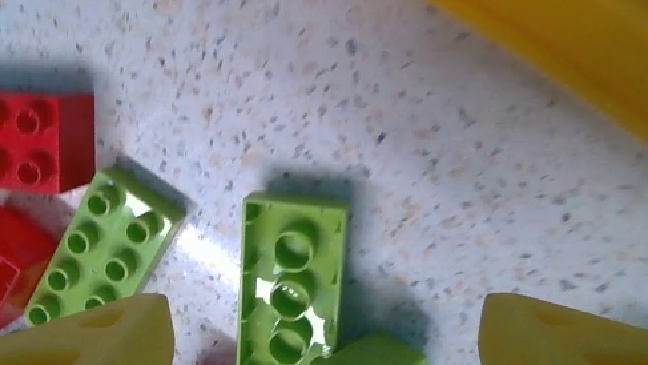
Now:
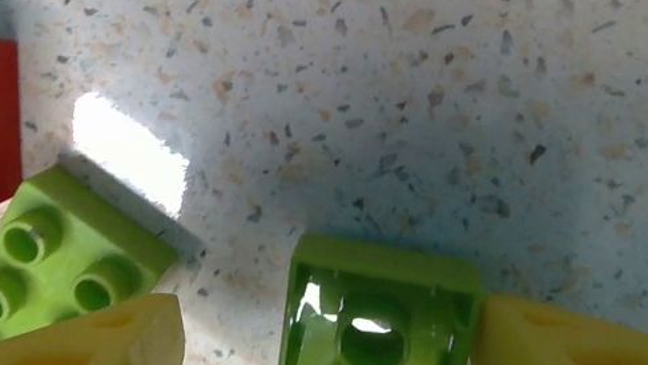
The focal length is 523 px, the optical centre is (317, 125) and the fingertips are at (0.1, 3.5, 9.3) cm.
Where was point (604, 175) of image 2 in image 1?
[419, 148]
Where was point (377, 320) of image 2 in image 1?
[297, 238]
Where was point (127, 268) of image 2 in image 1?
[155, 218]
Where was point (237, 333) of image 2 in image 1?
[222, 263]
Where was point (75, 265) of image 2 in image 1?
[126, 218]
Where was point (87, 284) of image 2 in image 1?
[133, 226]
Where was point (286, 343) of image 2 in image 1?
[244, 253]
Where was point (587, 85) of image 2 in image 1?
[402, 98]
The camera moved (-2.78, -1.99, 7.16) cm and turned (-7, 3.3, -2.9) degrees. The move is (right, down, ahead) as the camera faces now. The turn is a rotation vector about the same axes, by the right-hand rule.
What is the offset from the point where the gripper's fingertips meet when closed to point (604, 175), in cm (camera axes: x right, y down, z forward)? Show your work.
Match in image 1: (419, 148)
Lens distortion: small
Corrected for the turn = (419, 148) rotated by (7, -3.3, 2.9) degrees = (388, 88)
Shift in x = 388 - 604 = -216 px
Pixels from centre = 388 - 317 = 71 px
Depth = (focal length · move right - pixels from centre · move ahead) / shift = (523 · (-2.78) - 71 · 7.16) / (-216) = (-1453.94 - 508.36) / (-216) = -1962.3 / (-216) = 9.1 cm
Right of the camera = (x - centre x) · depth / focal length = (604 - 317) · 9.1 / 523 = 5.0 cm
Down from the camera = (y - centre y) · depth / focal length = (175 - 125) · 9.1 / 523 = 0.9 cm
From the fingertips = (right, down, depth) - fingertips = (5.0, 0.9, 9.1) - (0.1, 3.5, 9.3) = (4.9, -2.6, -0.2) cm
Between the fingers? no
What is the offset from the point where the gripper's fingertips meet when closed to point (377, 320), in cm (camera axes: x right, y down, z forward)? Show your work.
Match in image 1: (297, 238)
Lens distortion: small
Corrected for the turn = (297, 238) rotated by (7, -3.3, 2.9) degrees = (263, 171)
Shift in y = 171 - 320 = -149 px
Pixels from centre = 171 - 125 = 46 px
Depth = (focal length · move down - pixels from centre · move ahead) / shift = (523 · (-1.99) - 46 · 7.16) / (-149) = (-1040.77 - 329.36) / (-149) = -1370.13 / (-149) = 9.2 cm
Right of the camera = (x - centre x) · depth / focal length = (377 - 317) · 9.2 / 523 = 1.1 cm
Down from the camera = (y - centre y) · depth / focal length = (320 - 125) · 9.2 / 523 = 3.4 cm
From the fingertips = (right, down, depth) - fingertips = (1.1, 3.4, 9.2) - (0.1, 3.5, 9.3) = (1.0, -0.1, -0.1) cm
Between the fingers? yes
